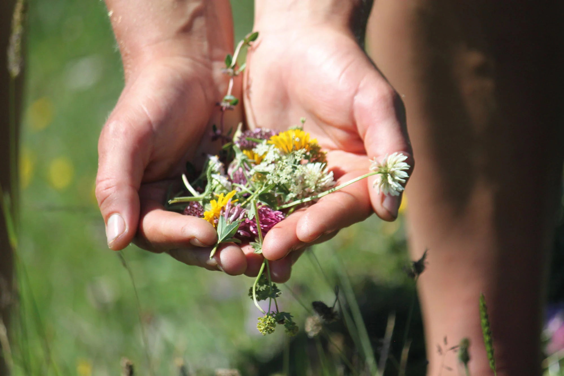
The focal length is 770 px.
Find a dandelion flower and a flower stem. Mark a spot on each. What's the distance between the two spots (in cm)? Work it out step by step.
Dandelion flower: pixel (292, 140), depth ≈ 38.1 cm
Flower stem: pixel (327, 192), depth ≈ 35.3 cm
Offset in the image plane ≈ 3.0 cm
Depth offset = 38.1 − 35.3 = 2.8 cm
Total distance = √(offset in the image plane² + depth offset²) = √(3.0² + 2.8²) = 4.1 cm
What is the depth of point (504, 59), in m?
0.455
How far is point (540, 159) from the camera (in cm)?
45.5
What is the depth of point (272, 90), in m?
0.442
